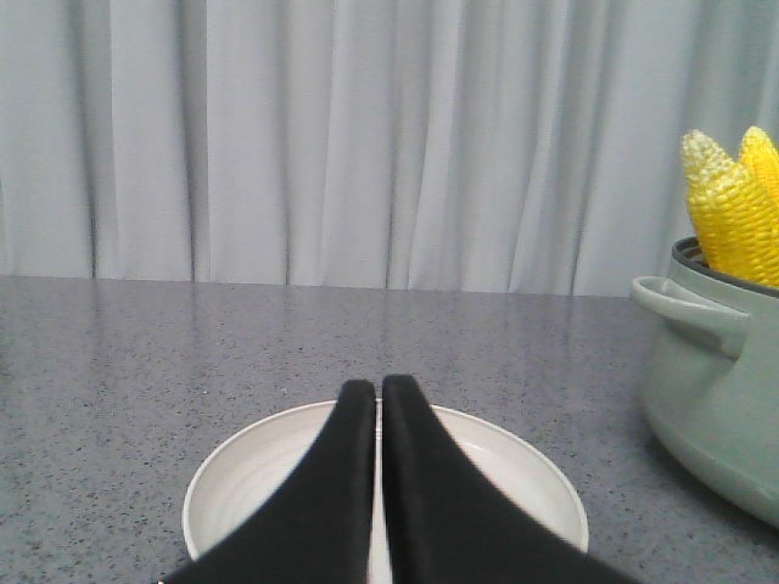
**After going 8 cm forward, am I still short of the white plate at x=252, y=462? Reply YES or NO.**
YES

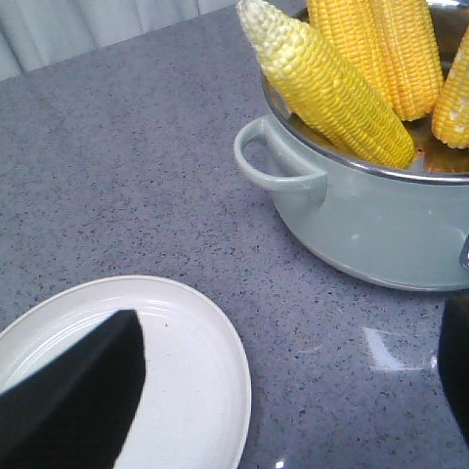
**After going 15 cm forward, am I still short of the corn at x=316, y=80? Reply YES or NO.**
YES

